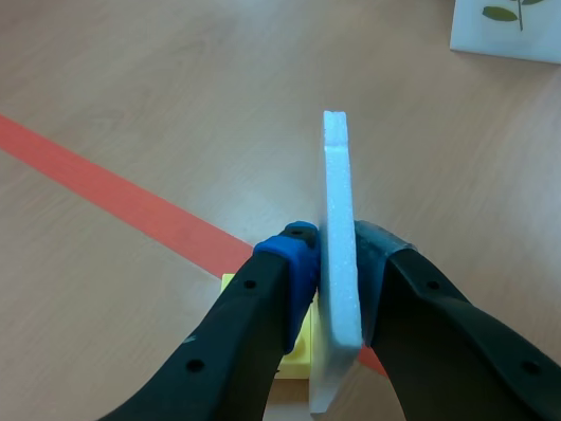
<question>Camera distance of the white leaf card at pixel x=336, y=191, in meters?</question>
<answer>0.096 meters</answer>
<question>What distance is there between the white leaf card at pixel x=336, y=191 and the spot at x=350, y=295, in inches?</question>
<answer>1.0 inches</answer>
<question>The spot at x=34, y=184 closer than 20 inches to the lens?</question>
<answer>Yes</answer>
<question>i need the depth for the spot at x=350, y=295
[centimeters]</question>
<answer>8.2 centimeters</answer>
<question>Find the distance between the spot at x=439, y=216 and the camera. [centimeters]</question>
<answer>17.8 centimeters</answer>
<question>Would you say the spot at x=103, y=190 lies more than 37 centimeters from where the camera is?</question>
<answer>No</answer>
